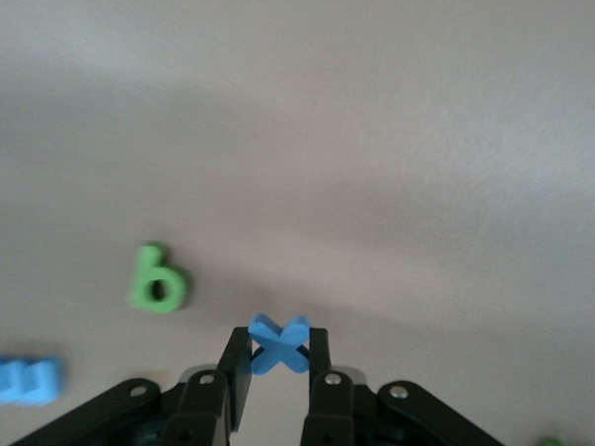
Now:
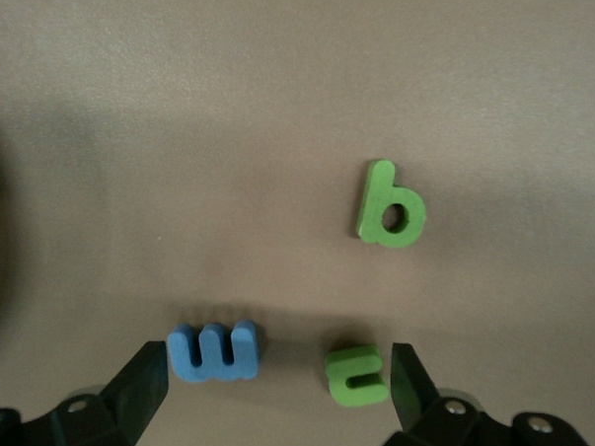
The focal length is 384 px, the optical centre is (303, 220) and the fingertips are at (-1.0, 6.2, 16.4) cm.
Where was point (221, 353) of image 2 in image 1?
[22, 383]
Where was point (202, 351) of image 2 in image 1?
[6, 380]
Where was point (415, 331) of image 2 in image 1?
[181, 377]
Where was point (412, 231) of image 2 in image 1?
[171, 302]
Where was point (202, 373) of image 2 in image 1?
[4, 398]
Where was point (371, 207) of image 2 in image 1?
[135, 282]
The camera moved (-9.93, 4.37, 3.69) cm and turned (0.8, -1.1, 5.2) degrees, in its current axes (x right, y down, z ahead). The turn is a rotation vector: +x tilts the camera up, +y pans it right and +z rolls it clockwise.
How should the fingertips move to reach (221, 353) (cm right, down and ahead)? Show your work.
In image 1: (22, 383)
Lens distortion: small
With the camera's turn undone = (22, 383) rotated by (-0.8, 1.1, -5.2) degrees = (47, 411)
Disparity in x = 47 - 221 = -174 px
Pixels from centre = 47 - 303 = -256 px
Depth = (focal length * move right - pixels from centre * move ahead) / disparity = (384 * (-9.93) - (-256) * 3.69) / (-174) = (-3813.12 - (-944.64)) / (-174) = -2868.48 / (-174) = 16.5 cm
Right of the camera = (x - centre x) * depth / focal length = (221 - 303) * 16.5 / 384 = -3.5 cm
Down from the camera = (y - centre y) * depth / focal length = (353 - 220) * 16.5 / 384 = 5.7 cm
Offset = (right, down, depth) - fingertips = (-3.5, 5.7, 16.5) - (-1.0, 6.2, 16.4) = (-2.5, -0.5, 0.1) cm
Is that point where the fingertips would close? maybe
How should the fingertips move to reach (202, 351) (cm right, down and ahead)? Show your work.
In image 1: (6, 380)
Lens distortion: small
With the camera's turn undone = (6, 380) rotated by (-0.8, 1.1, -5.2) degrees = (32, 410)
Disparity in x = 32 - 202 = -170 px
Pixels from centre = 32 - 303 = -271 px
Depth = (focal length * move right - pixels from centre * move ahead) / disparity = (384 * (-9.93) - (-271) * 3.69) / (-170) = (-3813.12 - (-999.99)) / (-170) = -2813.13 / (-170) = 16.5 cm
Right of the camera = (x - centre x) * depth / focal length = (202 - 303) * 16.5 / 384 = -4.3 cm
Down from the camera = (y - centre y) * depth / focal length = (351 - 220) * 16.5 / 384 = 5.6 cm
Offset = (right, down, depth) - fingertips = (-4.3, 5.6, 16.5) - (-1.0, 6.2, 16.4) = (-3.3, -0.6, 0.1) cm
Is that point where the fingertips would close? maybe
